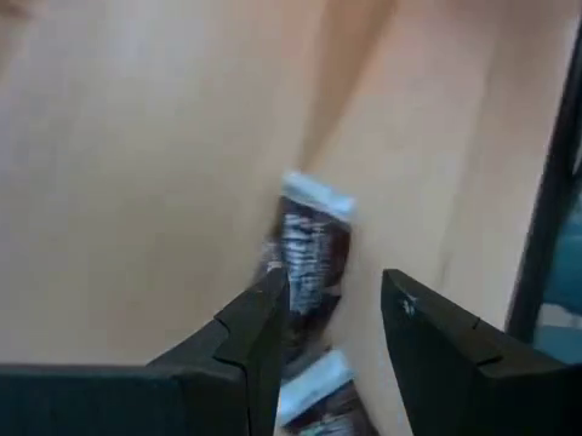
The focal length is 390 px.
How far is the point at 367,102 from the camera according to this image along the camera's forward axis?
0.15 meters

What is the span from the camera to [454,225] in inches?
6.62

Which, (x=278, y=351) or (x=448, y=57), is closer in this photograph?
(x=278, y=351)

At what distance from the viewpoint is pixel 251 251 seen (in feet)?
0.44

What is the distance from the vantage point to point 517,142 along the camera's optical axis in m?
0.18

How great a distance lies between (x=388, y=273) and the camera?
0.10 meters

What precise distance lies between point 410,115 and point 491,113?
4.7 cm

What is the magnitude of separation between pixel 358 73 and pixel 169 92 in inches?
2.75

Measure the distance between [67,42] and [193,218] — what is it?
60 millimetres

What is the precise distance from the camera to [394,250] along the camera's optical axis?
0.512 ft

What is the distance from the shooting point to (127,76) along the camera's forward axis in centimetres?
11.7

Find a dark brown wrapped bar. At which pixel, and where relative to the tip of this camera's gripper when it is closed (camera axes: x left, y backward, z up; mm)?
(307,260), offset (8, -20, 6)

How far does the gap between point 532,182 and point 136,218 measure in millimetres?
180

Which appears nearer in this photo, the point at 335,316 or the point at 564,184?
the point at 335,316

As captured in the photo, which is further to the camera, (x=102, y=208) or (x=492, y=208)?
(x=492, y=208)

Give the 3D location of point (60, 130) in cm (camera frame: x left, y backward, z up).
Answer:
(6.4, -11.0, 2.4)

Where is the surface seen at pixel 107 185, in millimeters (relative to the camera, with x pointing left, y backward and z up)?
(53, -115, 9)

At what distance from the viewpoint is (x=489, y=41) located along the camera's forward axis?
6.85 inches
